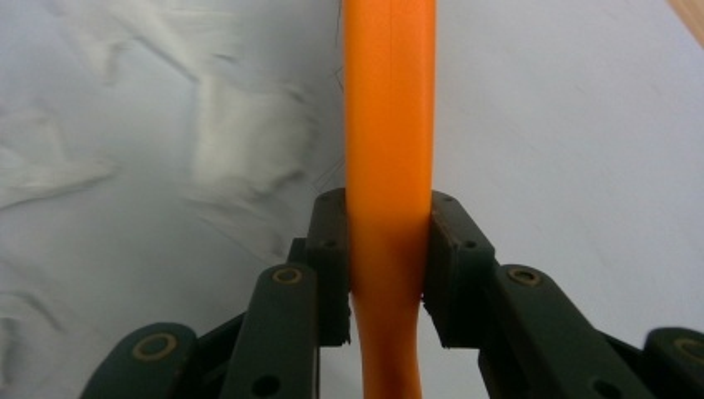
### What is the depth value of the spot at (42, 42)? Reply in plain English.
About 13.0 centimeters from the camera.

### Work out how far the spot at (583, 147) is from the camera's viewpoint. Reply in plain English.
It's roughly 18.4 centimeters from the lens.

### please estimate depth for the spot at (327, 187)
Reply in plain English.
15.5 centimeters, roughly.

